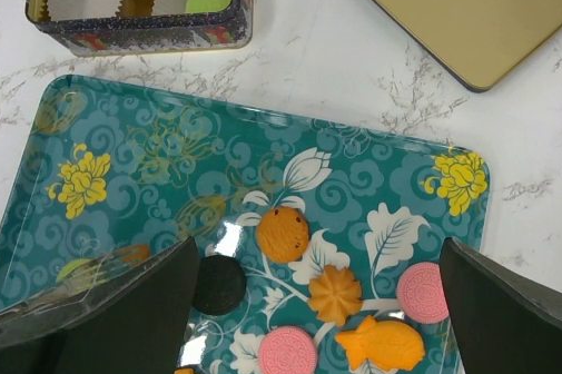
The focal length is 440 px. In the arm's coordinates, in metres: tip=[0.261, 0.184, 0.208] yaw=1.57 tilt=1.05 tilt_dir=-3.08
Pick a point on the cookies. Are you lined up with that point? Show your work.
Cookies: pixel (288, 355)
Going straight down, the gripper lands at: (344, 263)
Gap right in the picture ~ -0.042 m
Gap up in the picture ~ -0.067 m
Picture right, in the arm's axes = (cos(yaw), sin(yaw)) = (cos(1.57), sin(1.57)) = (0.001, 1.000)
Picture up, in the arm's axes = (-sin(yaw), cos(yaw)) = (-1.000, 0.001)
Move = gap right * picture right + gap up * picture up = -0.042 * (0.001, 1.000) + (-0.067) * (-1.000, 0.001) = (0.067, -0.042) m
Target = tip + move = (0.261, 0.184) + (0.067, -0.042) = (0.328, 0.142) m
Length of the move = sqrt(0.067**2 + (-0.042)**2) = 0.079 m
Lined up (within 0.02 m)? 0.079 >= 0.02, so no
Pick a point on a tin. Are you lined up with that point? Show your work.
Tin: pixel (135, 35)
Going straight down, the gripper lands at: (344, 263)
Gap right in the picture ~ -0.166 m
Gap up in the picture ~ 0.184 m
Picture right, in the arm's axes = (cos(yaw), sin(yaw)) = (cos(1.57), sin(1.57)) = (0.001, 1.000)
Picture up, in the arm's axes = (-sin(yaw), cos(yaw)) = (-1.000, 0.001)
Move = gap right * picture right + gap up * picture up = -0.166 * (0.001, 1.000) + 0.184 * (-1.000, 0.001) = (-0.184, -0.166) m
Target = tip + move = (0.261, 0.184) + (-0.184, -0.166) = (0.077, 0.018) m
Length of the move = sqrt((-0.184)**2 + (-0.166)**2) = 0.248 m
Lined up (within 0.02 m)? 0.248 >= 0.02, so no
